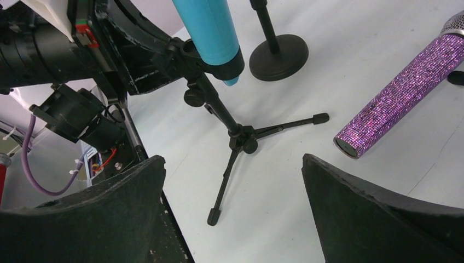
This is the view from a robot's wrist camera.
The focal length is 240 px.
> L/R offset to the purple microphone near <439, 59> from the tips?
A: right: 24 centimetres
B: left: 24 centimetres
A
> Can you confirm the light blue microphone near <205, 13> lies to the right of the end effector?
A: No
B: Yes
A
> Quick sanity check: is the small black tripod stand near <202, 95> closer than 5 centimetres to the end effector tips?
A: Yes
B: No
B
> Along the approach direction, how far is the purple microphone near <439, 59> past the fingertips?
A: 15 centimetres
B: 9 centimetres
A
